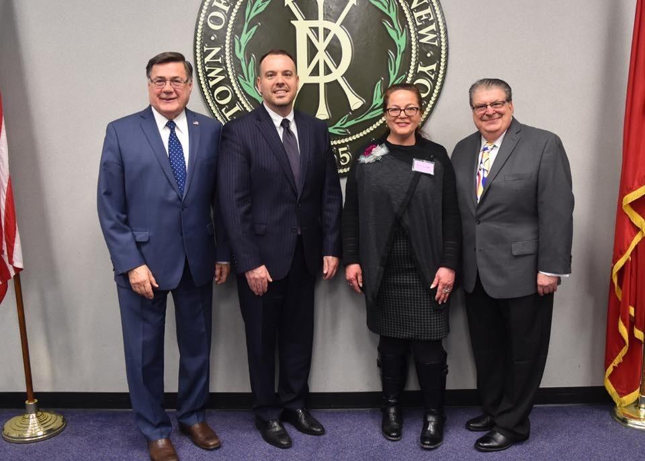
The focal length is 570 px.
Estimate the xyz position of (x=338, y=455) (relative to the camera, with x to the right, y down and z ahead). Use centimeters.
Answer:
(7, 98, 248)

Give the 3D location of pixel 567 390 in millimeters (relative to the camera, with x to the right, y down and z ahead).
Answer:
(1268, 827, 2965)

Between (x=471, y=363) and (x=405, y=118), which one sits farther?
(x=471, y=363)

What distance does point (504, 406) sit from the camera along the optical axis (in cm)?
256

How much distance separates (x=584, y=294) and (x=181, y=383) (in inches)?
80.0

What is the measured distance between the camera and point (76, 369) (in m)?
2.96

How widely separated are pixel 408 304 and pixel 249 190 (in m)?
0.84

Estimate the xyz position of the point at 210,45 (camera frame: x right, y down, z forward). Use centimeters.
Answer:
(-53, -87, 271)

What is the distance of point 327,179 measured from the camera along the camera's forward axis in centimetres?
256

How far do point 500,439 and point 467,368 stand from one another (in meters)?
0.48

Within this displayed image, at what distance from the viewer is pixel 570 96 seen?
109 inches

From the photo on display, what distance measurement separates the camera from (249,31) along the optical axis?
106 inches

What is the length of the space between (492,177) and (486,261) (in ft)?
1.16

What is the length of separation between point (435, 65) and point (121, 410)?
235 centimetres

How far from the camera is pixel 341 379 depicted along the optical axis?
2.95m

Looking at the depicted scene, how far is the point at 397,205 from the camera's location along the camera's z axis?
2.39 meters

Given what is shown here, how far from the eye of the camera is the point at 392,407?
8.80ft

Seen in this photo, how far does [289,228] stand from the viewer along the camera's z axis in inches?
97.0

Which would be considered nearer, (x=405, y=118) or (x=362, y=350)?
(x=405, y=118)

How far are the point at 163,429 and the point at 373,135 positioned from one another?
1.66m

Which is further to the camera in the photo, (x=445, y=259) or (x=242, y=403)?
(x=242, y=403)
